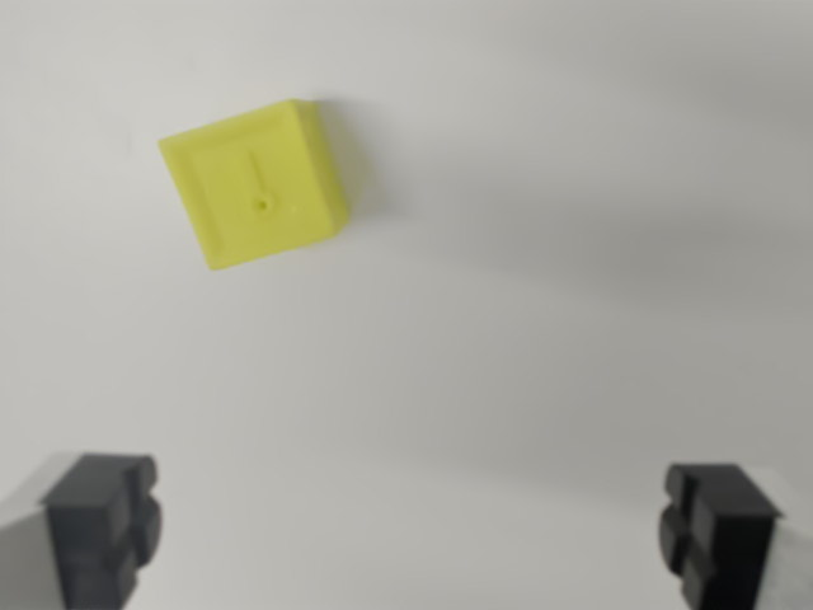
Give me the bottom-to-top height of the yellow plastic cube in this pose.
52 mm
